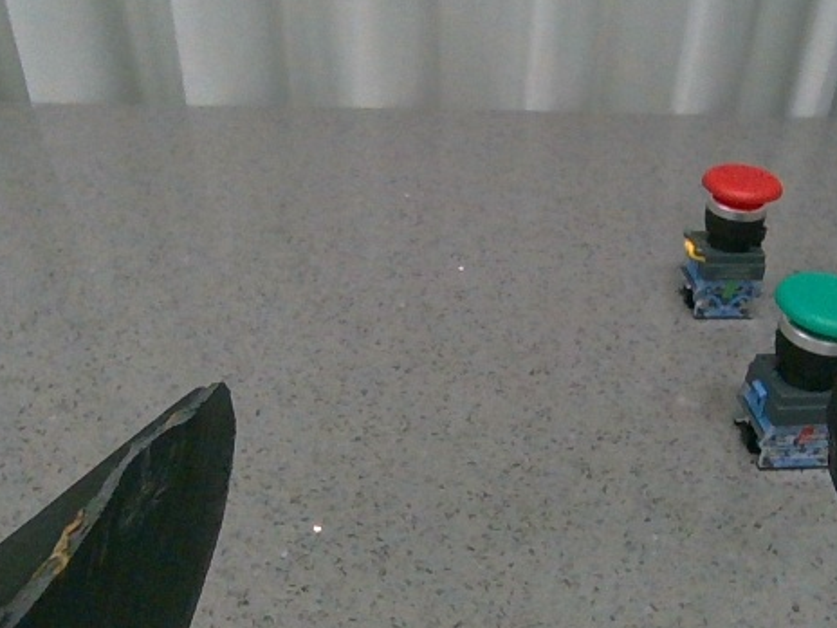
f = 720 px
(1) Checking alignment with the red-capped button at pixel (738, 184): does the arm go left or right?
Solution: right
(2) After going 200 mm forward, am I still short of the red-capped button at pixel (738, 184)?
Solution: yes
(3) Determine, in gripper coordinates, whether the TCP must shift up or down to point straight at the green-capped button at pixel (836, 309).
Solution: down
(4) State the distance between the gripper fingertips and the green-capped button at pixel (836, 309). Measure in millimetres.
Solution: 215 mm
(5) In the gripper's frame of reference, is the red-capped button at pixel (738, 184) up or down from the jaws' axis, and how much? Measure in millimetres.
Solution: down 82 mm
